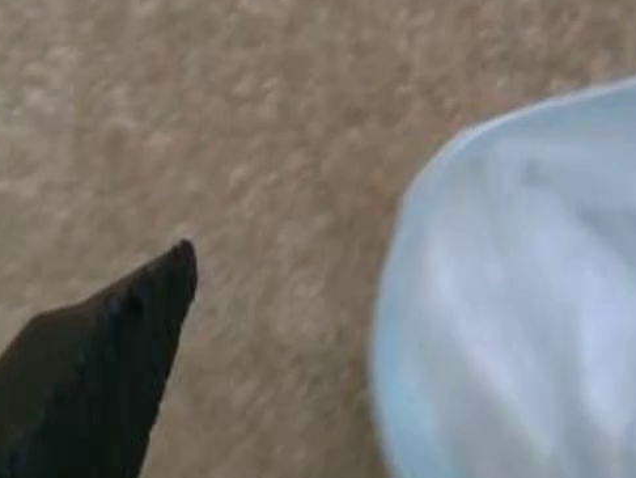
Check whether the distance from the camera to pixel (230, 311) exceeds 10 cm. yes
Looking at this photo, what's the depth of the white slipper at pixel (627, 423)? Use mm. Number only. 142
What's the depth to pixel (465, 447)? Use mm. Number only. 151
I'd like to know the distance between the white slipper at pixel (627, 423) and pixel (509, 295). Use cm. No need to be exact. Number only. 4
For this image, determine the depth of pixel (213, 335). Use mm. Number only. 175
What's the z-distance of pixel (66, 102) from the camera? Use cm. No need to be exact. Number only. 21
